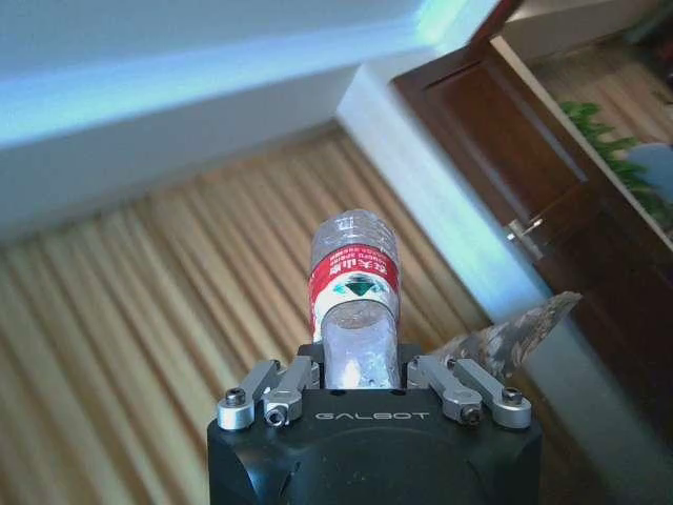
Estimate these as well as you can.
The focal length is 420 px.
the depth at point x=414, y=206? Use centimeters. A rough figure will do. 260
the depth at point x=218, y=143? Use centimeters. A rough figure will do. 234
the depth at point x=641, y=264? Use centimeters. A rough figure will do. 225
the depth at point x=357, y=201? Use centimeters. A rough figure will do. 296
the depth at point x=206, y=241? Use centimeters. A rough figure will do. 250
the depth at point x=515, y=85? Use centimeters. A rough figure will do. 248
